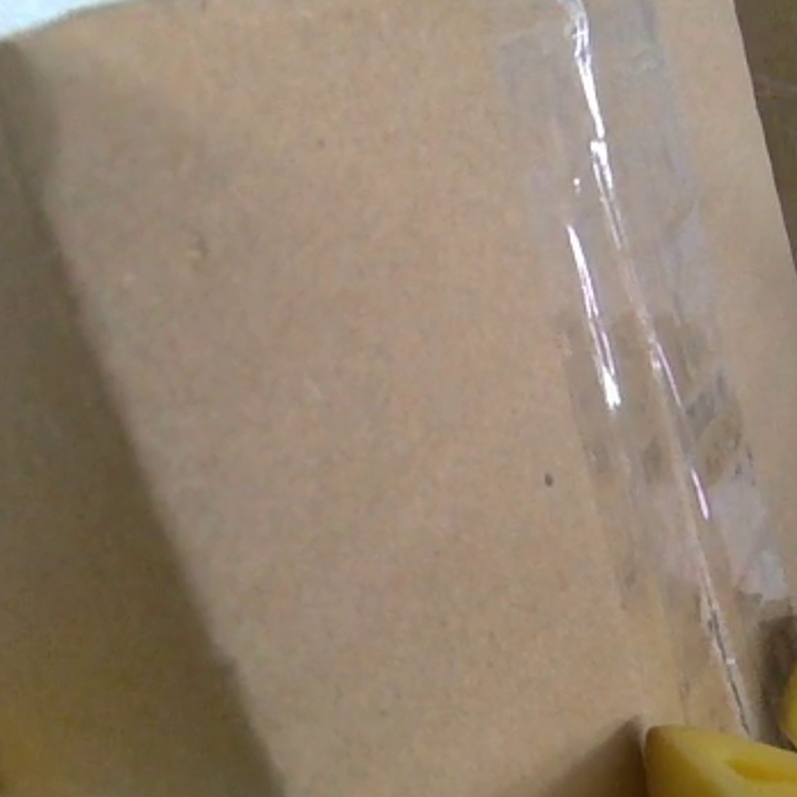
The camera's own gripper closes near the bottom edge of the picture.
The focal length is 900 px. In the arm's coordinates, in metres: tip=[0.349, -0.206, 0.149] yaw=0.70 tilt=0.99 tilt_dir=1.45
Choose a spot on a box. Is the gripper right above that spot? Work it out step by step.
Box: at (285, 406)
Spot straight below the gripper: (306, 767)
Gap right in the picture ≈ -0.027 m
Gap up in the picture ≈ 0.031 m
Picture right, in the arm's axes = (cos(yaw), sin(yaw)) = (cos(0.70), sin(0.70)) = (0.765, 0.644)
Picture up, in the arm's axes = (-sin(yaw), cos(yaw)) = (-0.644, 0.765)
Move = gap right · picture right + gap up · picture up = -0.027 · (0.765, 0.644) + 0.031 · (-0.644, 0.765) = (-0.041, 0.006) m
Goal = tip + move = (0.349, -0.206) + (-0.041, 0.006) = (0.308, -0.200) m
Distance to move = √((-0.041)² + 0.006²) = 0.041 m
Lined up (within 0.02 m)? 0.041 ≥ 0.02, so no
